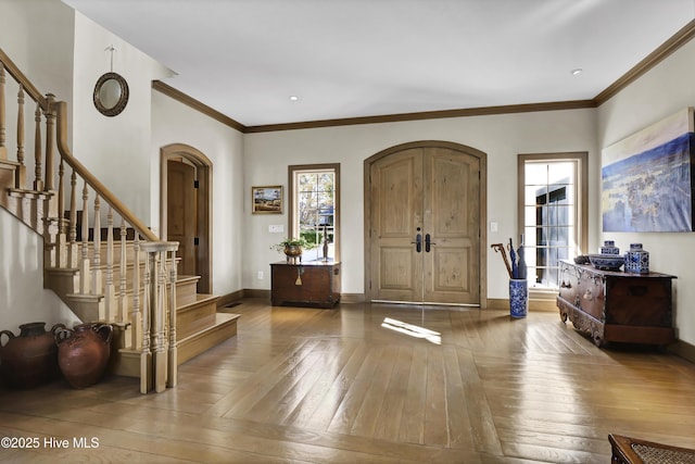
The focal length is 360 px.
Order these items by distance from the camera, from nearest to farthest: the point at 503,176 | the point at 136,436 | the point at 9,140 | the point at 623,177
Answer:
the point at 136,436
the point at 9,140
the point at 623,177
the point at 503,176

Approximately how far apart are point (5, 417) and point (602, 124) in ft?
21.4

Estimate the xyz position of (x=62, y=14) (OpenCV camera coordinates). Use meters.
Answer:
(-2.79, -2.12, 3.51)

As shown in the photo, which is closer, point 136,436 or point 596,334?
point 136,436

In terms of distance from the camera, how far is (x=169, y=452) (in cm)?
184

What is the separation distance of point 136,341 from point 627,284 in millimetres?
4269

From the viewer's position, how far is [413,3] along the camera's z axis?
278 centimetres

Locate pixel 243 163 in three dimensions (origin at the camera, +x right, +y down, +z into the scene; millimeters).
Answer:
(-1793, -1183, 6203)

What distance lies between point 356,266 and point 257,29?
3575 millimetres

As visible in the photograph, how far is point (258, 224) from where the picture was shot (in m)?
6.12

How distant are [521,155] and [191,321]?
15.6 ft

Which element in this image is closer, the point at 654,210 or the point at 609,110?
the point at 654,210

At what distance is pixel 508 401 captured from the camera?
239 cm

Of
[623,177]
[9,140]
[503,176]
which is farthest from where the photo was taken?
[503,176]

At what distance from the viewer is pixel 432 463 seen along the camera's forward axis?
175cm

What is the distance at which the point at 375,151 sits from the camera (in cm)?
562

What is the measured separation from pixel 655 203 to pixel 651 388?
6.21 ft

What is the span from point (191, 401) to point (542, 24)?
13.2 feet

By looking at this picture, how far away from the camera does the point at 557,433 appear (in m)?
2.02

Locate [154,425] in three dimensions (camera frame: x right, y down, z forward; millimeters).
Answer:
(-1124, 1127, 2092)

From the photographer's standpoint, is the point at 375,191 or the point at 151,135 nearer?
the point at 151,135

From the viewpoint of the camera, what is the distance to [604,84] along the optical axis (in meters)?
4.34

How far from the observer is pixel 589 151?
4922mm
